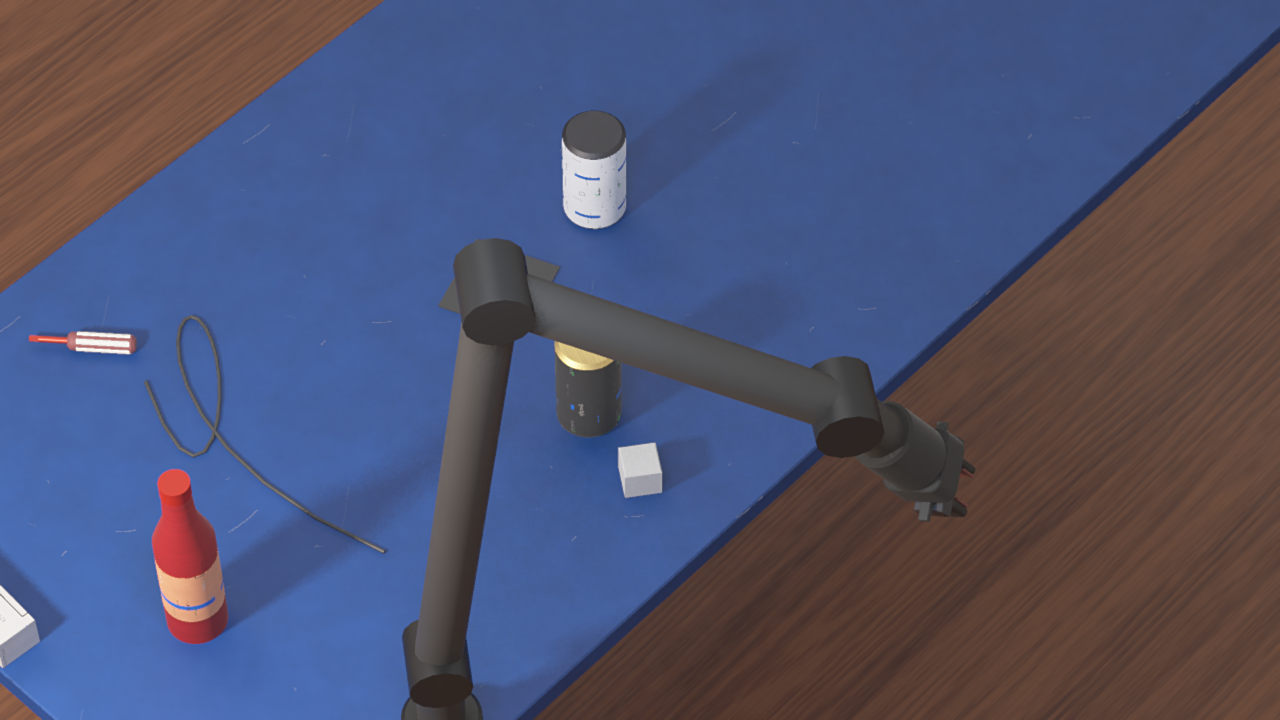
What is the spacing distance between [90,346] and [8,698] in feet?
2.354

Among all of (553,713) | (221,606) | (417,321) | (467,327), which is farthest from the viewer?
(553,713)

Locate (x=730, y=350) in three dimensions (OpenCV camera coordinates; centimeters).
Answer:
(7.5, -0.8, 302.6)

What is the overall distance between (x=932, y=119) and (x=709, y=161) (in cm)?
24.8

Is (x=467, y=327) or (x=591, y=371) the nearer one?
(x=467, y=327)

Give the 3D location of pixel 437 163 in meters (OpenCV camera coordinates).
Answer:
(-0.216, -0.210, 3.904)

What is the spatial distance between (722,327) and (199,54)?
136.8cm

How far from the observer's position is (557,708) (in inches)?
168.95

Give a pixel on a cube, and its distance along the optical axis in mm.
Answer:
[640, 470], 3620 mm

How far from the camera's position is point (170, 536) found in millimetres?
3414

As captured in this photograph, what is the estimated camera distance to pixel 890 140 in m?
3.925

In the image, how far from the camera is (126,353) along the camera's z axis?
3.741 meters

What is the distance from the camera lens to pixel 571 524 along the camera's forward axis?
3.626 meters

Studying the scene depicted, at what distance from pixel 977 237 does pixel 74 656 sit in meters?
1.041

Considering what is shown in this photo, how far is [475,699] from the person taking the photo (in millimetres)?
3465

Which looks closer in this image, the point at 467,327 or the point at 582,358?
the point at 467,327

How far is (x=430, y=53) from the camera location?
399.8cm

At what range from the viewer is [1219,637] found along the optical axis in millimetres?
4352
